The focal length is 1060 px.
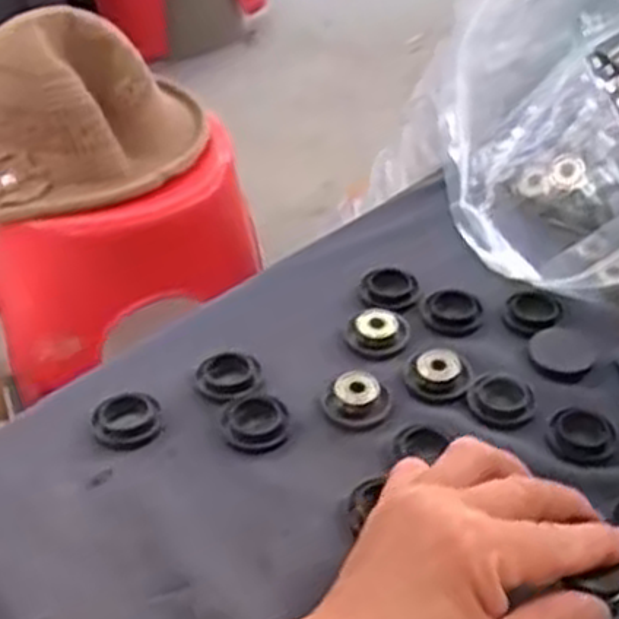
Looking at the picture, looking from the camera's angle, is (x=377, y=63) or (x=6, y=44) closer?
(x=6, y=44)

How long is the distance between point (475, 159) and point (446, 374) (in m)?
0.152

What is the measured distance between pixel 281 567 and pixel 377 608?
9.8 centimetres

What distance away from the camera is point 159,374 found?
53.2 centimetres

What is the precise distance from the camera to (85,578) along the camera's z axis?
0.448 metres

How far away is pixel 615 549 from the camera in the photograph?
1.286 feet

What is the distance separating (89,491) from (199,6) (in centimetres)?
155.4

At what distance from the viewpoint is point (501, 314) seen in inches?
22.36

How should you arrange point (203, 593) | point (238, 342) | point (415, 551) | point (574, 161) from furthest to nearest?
point (574, 161)
point (238, 342)
point (203, 593)
point (415, 551)

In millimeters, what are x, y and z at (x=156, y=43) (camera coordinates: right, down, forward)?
(-279, -490, 1967)

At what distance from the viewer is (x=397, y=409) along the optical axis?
1.683ft

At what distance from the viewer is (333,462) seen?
1.627 feet

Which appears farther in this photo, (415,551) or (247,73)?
(247,73)

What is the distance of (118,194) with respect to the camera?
105.4 centimetres

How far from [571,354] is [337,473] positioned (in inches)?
5.54

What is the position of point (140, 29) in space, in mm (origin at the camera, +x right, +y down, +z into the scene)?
(-308, -513, 1963)

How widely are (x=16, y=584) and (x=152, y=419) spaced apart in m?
0.097

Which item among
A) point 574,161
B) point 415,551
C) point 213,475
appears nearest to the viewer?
point 415,551

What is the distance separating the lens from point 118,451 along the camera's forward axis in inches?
19.53

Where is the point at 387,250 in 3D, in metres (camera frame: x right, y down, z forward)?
(0.045, -0.034, 0.608)

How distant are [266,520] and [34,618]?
0.101 m

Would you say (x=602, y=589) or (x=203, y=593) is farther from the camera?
(x=203, y=593)

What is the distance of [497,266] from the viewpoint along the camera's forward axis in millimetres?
578
